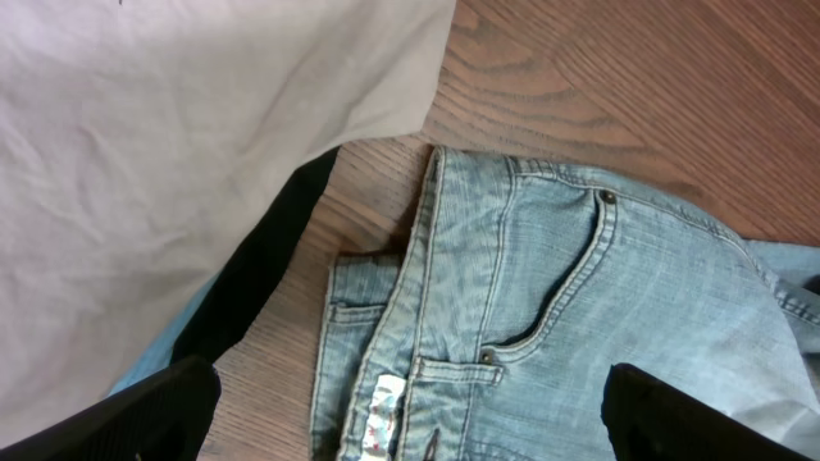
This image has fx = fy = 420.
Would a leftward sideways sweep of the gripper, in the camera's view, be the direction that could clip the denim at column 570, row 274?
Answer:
No
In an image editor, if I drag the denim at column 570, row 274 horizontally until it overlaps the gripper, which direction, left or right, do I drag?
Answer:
Left
